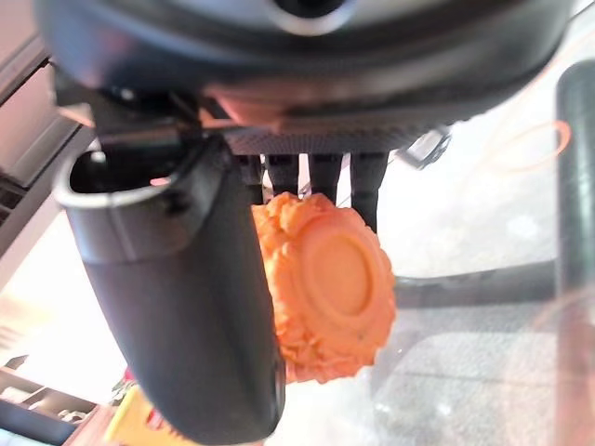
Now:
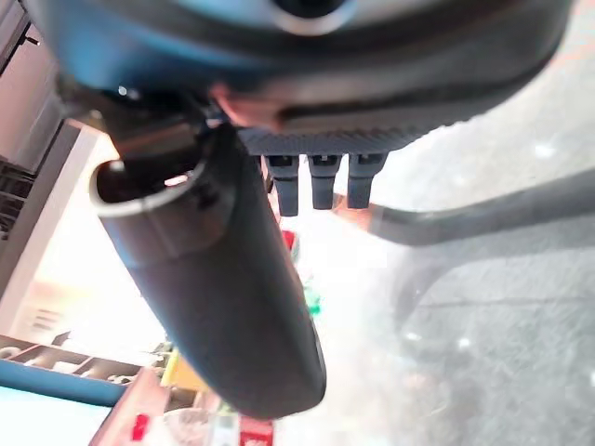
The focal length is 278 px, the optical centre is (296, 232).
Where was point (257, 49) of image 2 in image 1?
on the gripper
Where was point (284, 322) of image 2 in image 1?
on the gripper
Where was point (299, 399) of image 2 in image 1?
on the gripper
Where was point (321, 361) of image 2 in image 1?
on the gripper
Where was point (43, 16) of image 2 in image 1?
on the gripper
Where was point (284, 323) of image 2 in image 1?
on the gripper
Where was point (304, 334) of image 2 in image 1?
on the gripper
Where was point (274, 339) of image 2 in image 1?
on the gripper
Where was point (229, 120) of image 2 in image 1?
on the gripper
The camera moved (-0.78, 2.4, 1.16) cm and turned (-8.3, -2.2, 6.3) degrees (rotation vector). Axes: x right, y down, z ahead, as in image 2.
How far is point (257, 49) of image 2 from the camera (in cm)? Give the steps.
In image 1: it moves with the camera, so can't triangulate
Depth ≈ 4.1 cm
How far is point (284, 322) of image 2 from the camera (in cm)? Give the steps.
In image 1: it moves with the camera, so can't triangulate
Depth ≈ 7.1 cm
